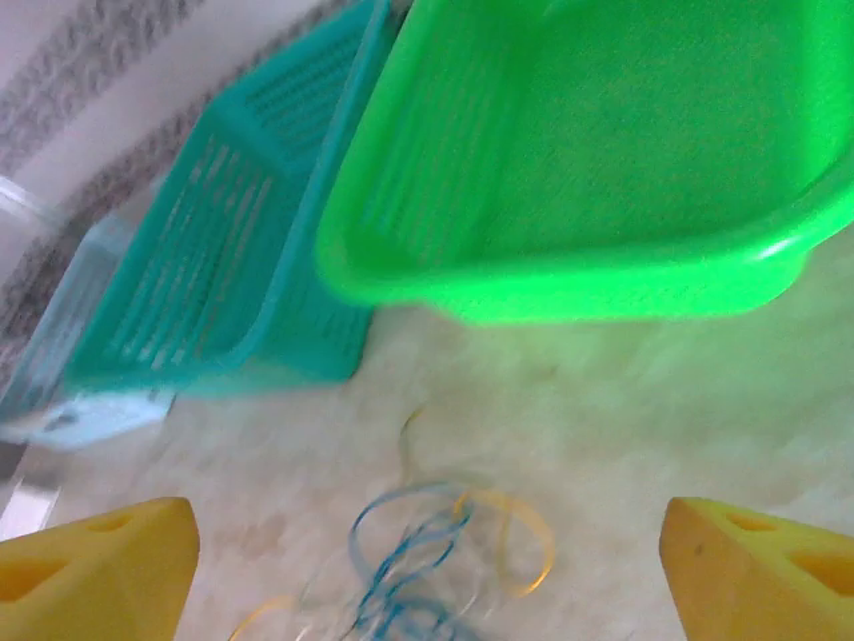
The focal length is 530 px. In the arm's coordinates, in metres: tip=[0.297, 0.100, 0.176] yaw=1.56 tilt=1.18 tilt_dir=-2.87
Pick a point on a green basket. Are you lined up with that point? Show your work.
Green basket: at (558, 159)
Spot straight below the gripper: (669, 625)
Gap right in the image ~ 0.006 m (as if seen from straight overhead; perspective puts the point's pixel left of the landing spot)
Gap up in the image ~ 0.275 m
Image right, in the arm's axes = (cos(yaw), sin(yaw)) = (cos(1.56), sin(1.56)) = (0.011, 1.000)
Image up, in the arm's axes = (-sin(yaw), cos(yaw)) = (-1.000, 0.011)
Move = gap right * image right + gap up * image up = 0.006 * (0.011, 1.000) + 0.275 * (-1.000, 0.011) = (-0.275, 0.009) m
Goal = tip + move = (0.297, 0.100) + (-0.275, 0.009) = (0.022, 0.109) m
Length of the move = sqrt((-0.275)**2 + 0.009**2) = 0.275 m
Lined up (within 0.02 m)? 0.275 >= 0.02, so no
